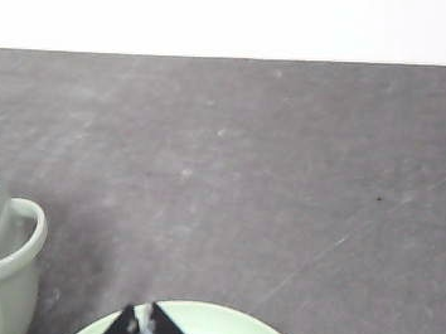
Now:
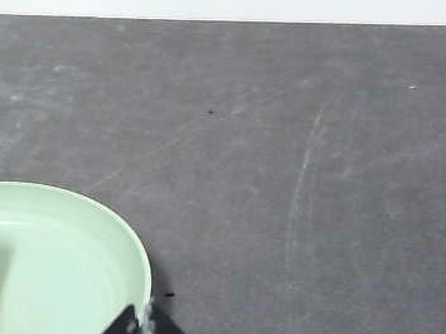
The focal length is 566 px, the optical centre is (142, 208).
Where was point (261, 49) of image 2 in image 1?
[430, 108]
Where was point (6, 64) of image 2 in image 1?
[173, 127]
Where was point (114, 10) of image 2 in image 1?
[270, 51]
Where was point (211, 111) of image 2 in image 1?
[379, 198]
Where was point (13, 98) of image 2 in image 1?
[184, 173]
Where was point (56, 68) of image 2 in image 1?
[219, 133]
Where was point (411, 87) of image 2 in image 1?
out of view
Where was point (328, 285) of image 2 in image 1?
out of view
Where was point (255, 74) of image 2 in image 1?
[424, 146]
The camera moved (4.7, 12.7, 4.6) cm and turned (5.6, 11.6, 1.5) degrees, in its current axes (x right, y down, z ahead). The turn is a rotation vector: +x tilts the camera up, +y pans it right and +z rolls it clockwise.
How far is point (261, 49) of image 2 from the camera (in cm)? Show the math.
Same point in image 1: (430, 108)
Lens distortion: small
Without the rotation = (430, 108) rotated by (-5.6, -11.6, -1.5) degrees = (293, 164)
Shift in y = 164 - 49 = 115 px
Pixels from centre = 164 - 208 = -44 px
Depth = (focal length × move down - pixels from centre × move ahead) / shift = (566 × 12.7 - (-44) × 4.6) / 115 = (7188.2 - (-202.4)) / 115 = 7390.6 / 115 = 64.3 cm
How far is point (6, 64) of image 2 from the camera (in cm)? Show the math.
Same point in image 1: (173, 127)
Lens distortion: small
Without the rotation = (173, 127) rotated by (-5.6, -11.6, -1.5) degrees = (57, 183)
Shift in y = 183 - 64 = 119 px
Pixels from centre = 183 - 208 = -25 px
Depth = (focal length × move down - pixels from centre × move ahead) / shift = (566 × 12.7 - (-25) × 4.6) / 119 = (7188.2 - (-115)) / 119 = 7303.2 / 119 = 61.4 cm
